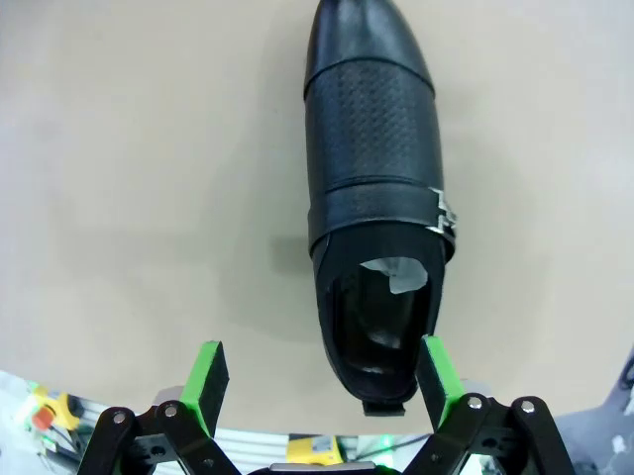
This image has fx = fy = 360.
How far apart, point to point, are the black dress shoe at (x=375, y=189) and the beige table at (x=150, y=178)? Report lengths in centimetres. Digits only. 18.2
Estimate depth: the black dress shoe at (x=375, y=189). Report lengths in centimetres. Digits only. 17.1
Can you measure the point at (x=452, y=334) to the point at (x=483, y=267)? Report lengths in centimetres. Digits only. 6.5
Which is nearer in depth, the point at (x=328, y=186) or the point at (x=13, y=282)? point at (x=328, y=186)
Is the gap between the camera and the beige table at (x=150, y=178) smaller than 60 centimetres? Yes.
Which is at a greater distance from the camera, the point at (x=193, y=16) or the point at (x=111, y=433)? point at (x=193, y=16)
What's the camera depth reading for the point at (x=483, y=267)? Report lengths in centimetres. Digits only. 26.6
